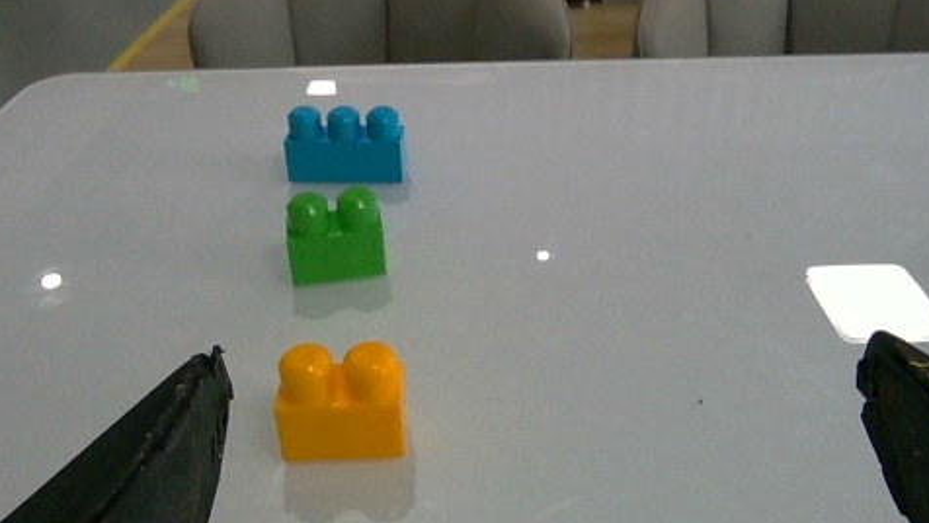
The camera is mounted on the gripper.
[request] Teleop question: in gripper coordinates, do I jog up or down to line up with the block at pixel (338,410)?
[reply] down
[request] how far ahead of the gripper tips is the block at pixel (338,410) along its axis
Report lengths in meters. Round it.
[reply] 0.19
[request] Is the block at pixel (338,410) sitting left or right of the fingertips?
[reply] left
